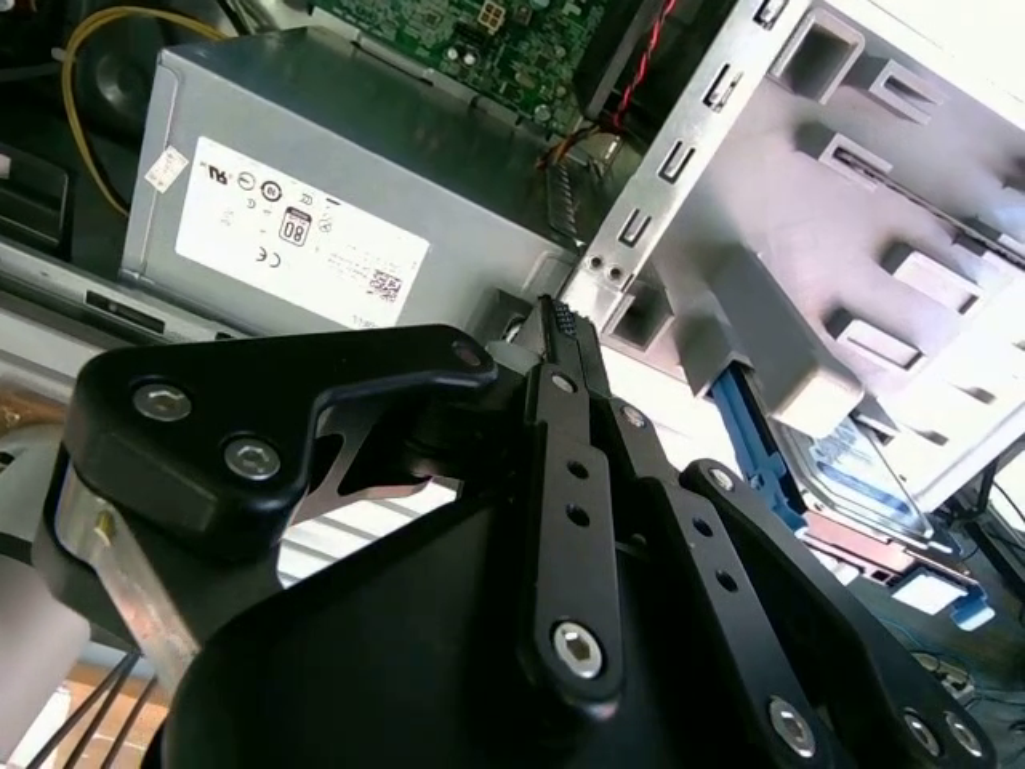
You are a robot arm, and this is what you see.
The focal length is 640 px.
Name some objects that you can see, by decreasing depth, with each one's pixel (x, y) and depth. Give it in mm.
hard drive: [846, 471]; 309 mm
green circuit board: [524, 56]; 303 mm
blue drive bracket: [759, 460]; 300 mm
yellow cable: [93, 23]; 269 mm
silver power supply unit: [298, 180]; 200 mm

